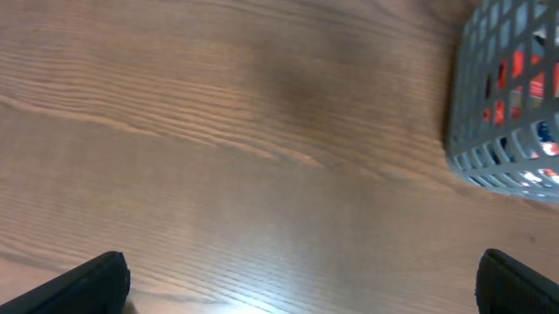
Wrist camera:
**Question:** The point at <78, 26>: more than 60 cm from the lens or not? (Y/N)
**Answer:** N.

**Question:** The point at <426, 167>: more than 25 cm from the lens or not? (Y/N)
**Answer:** Y.

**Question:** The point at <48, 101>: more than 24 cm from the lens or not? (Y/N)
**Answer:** Y.

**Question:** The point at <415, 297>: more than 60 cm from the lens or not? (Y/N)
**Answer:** N.

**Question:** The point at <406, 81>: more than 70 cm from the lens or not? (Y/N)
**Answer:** N.

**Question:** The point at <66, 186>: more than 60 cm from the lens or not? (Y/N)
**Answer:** N.

